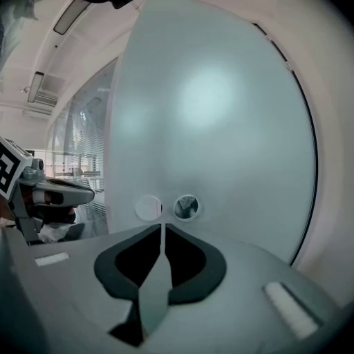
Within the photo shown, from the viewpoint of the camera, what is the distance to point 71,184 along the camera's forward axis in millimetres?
132

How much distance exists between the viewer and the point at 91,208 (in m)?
0.79

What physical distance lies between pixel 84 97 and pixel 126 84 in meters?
0.82

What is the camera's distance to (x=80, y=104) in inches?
31.55

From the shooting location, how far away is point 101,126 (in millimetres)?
671

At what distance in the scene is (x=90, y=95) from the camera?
724 mm

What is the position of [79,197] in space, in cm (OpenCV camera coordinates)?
(-16.0, 3.5, 13.0)

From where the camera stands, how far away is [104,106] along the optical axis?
649mm

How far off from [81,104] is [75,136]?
15.96 inches

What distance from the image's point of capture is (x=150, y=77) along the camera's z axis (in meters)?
0.50

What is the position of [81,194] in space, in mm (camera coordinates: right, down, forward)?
(-159, 31, 134)

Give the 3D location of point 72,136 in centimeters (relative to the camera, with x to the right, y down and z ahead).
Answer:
(-127.5, -49.8, 86.9)

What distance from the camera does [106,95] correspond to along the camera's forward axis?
2.095 feet

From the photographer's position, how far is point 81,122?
2.580 feet
